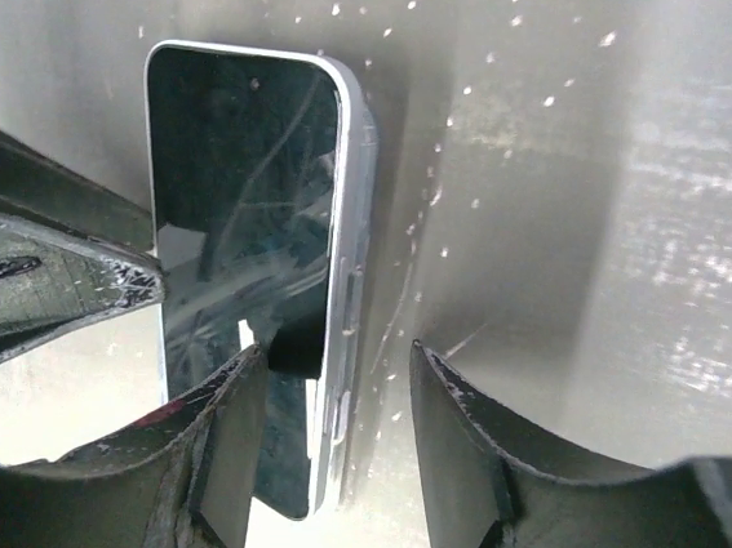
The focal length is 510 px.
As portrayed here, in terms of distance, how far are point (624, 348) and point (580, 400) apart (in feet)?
0.061

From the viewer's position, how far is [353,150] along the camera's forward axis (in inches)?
4.86

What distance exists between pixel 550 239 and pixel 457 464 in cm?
6.5

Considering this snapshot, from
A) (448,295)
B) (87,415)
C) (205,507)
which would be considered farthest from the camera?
(87,415)

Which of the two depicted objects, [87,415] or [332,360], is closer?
[332,360]

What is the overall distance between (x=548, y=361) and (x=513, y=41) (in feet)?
0.266

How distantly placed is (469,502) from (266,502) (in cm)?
11.1

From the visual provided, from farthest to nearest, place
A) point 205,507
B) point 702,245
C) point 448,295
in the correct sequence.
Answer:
point 448,295 > point 702,245 > point 205,507

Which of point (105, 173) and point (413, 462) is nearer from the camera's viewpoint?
point (413, 462)

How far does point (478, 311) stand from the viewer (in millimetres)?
141

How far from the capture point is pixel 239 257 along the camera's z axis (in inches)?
5.77

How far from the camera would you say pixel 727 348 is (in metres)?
0.119

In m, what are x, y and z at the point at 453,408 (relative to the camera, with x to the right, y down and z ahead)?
(0.017, 0.026, 0.096)

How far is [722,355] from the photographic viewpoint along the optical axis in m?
0.119

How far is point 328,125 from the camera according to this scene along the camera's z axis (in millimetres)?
120

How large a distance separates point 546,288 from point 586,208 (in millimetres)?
22

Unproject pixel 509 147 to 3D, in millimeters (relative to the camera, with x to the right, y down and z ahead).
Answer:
(35, -31, 127)

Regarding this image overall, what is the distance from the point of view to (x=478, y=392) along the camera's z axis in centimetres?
10.6

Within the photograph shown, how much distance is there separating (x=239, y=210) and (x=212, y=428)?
0.235 feet

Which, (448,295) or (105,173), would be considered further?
(105,173)

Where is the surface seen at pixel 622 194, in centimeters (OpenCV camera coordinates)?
(6.0, -1.9, 11.9)

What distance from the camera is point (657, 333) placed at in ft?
0.406

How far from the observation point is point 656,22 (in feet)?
0.357
